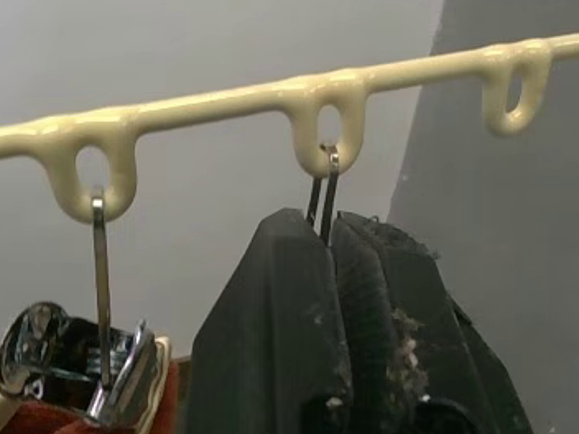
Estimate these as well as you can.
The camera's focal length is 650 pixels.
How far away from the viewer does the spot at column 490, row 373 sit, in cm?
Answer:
It's about 7.3 centimeters away.
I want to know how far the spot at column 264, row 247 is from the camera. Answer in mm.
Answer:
Close to 84 millimeters.
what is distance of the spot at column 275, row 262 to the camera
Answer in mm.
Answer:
Estimated at 79 millimeters.
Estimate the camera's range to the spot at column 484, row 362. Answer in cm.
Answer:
It's roughly 7.4 centimeters from the lens.
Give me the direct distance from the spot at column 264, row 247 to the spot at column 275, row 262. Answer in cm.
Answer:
About 0.5 centimeters, straight-line.
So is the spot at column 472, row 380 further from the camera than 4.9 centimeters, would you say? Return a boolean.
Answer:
true
